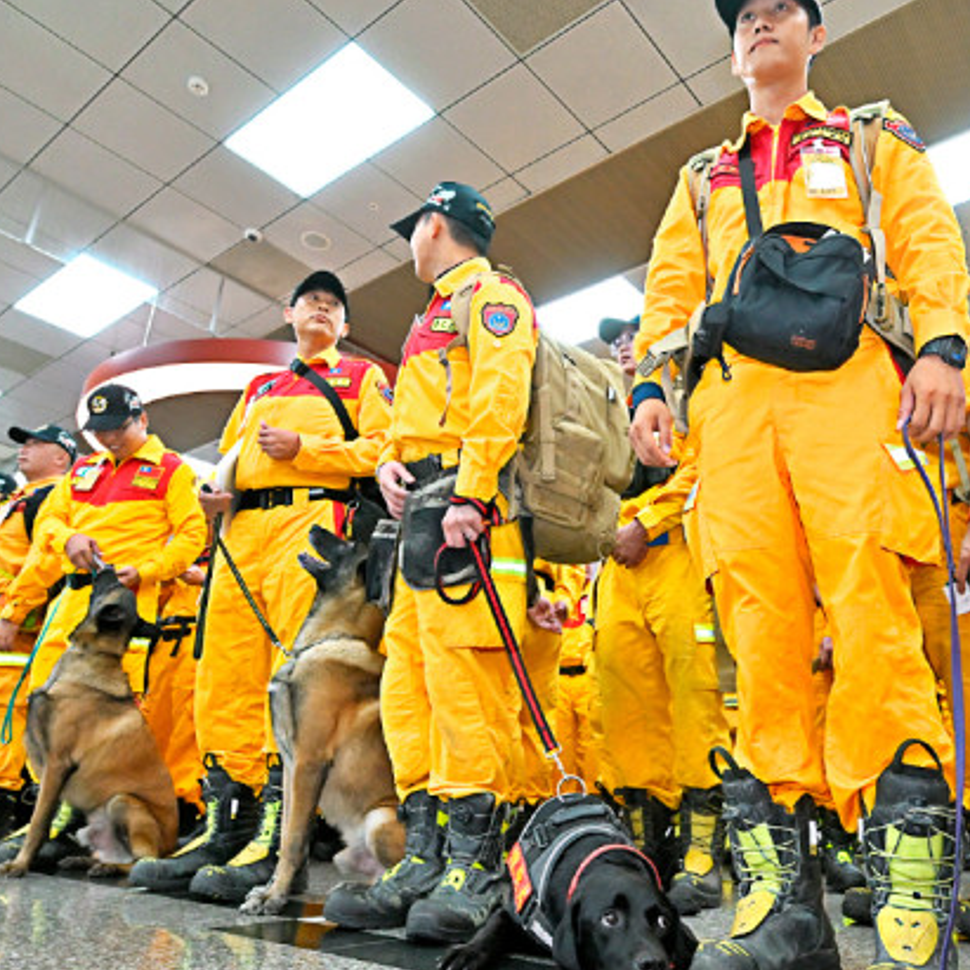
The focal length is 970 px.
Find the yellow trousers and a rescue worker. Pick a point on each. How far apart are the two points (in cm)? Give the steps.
Yellow trousers: at (831, 548), depth ≈ 141.6 cm
Rescue worker: at (820, 529), depth ≈ 142.3 cm
Gap across the image ≈ 3.2 cm
Depth gap = 142.3 - 141.6 = 0.7 cm
Distance = √(gap across the image² + depth gap²) = √(3.2² + 0.7²) = 3.3 cm
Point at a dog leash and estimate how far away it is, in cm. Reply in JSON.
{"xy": [959, 770], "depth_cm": 124.9}
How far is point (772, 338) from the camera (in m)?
1.45
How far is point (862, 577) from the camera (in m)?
1.39
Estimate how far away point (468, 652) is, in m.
1.95
